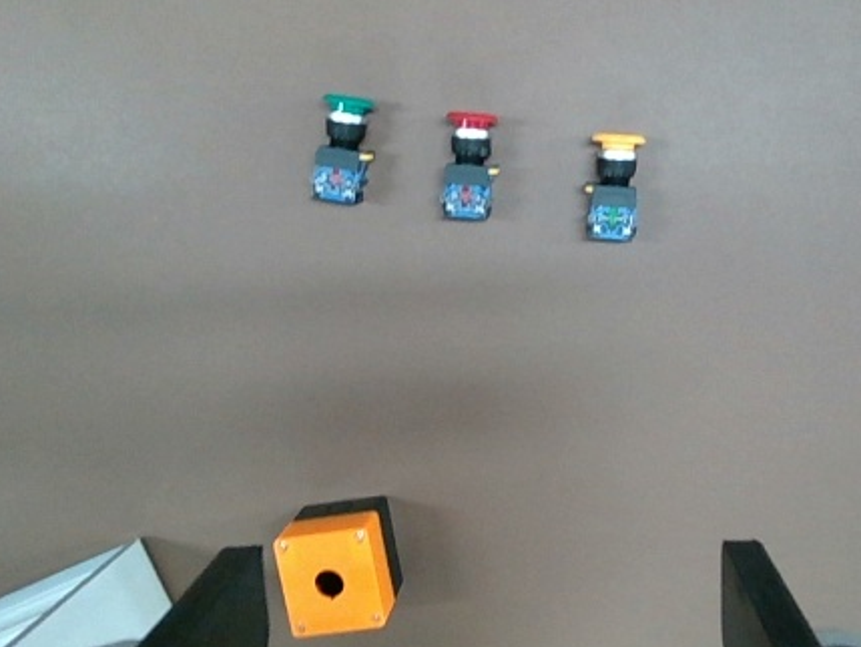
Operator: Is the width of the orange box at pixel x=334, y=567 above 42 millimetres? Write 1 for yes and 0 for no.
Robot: 1
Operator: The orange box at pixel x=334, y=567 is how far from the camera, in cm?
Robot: 56.6 centimetres
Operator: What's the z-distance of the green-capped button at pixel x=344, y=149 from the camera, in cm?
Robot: 56.6 centimetres
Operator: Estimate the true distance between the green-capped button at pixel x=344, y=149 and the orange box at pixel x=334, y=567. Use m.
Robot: 0.305 metres
